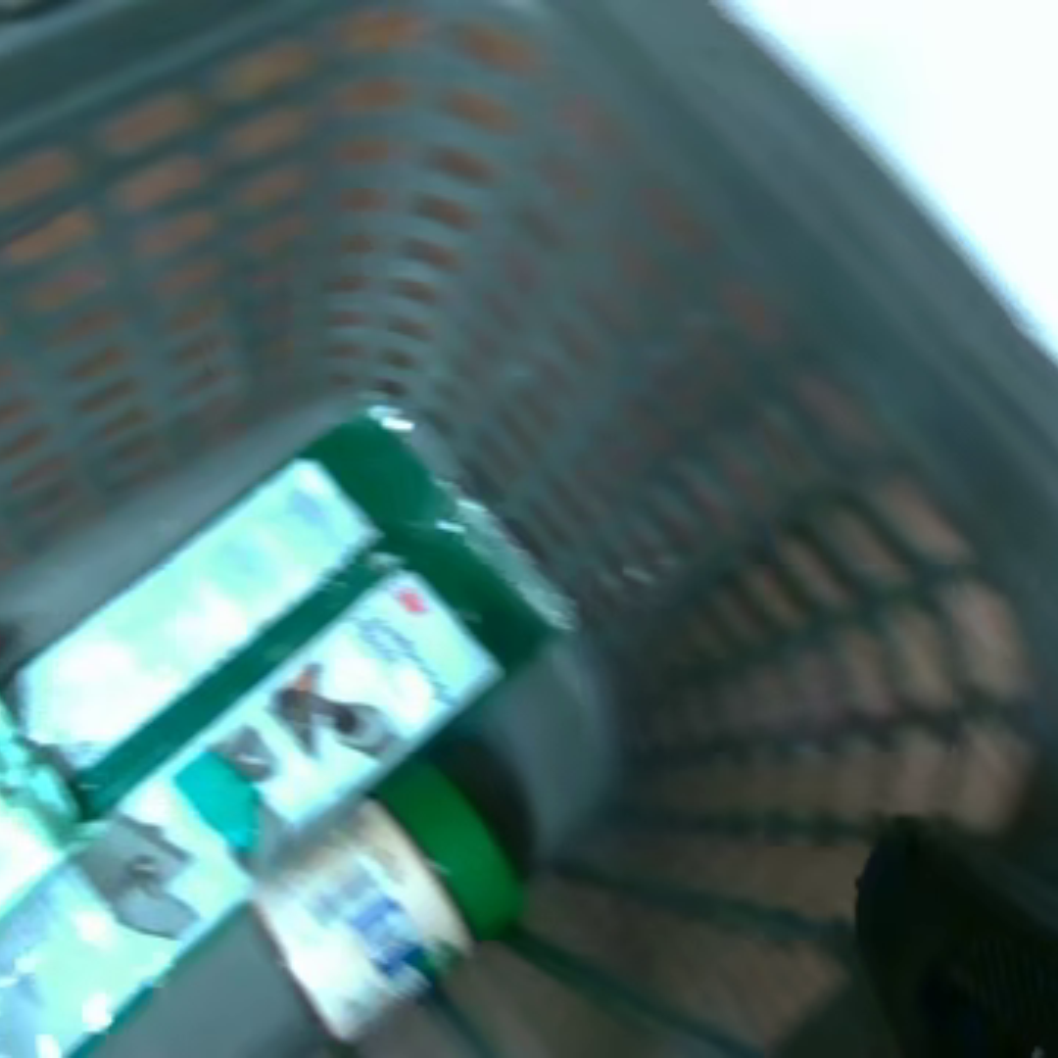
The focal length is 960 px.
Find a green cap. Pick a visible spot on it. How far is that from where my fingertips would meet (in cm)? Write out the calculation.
Where the fingertips would meet: at (385, 868), depth ~ 9.5 cm
Green cap: at (418, 794), depth ~ 36.0 cm
Forward = object depth - fingertip depth = 36.0 - 9.5 = 26.5 cm
Right of the fingertips ~ 1.0 cm
Down from the fingertips ~ 6.6 cm
Straight-line distance = sqrt(forward**2 + right**2 + down**2) = sqrt(26.5**2 + 1.0**2 + 6.6**2) = 27.3 cm
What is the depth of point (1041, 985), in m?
0.068
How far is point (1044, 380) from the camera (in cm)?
20.9
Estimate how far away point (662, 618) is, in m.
0.367
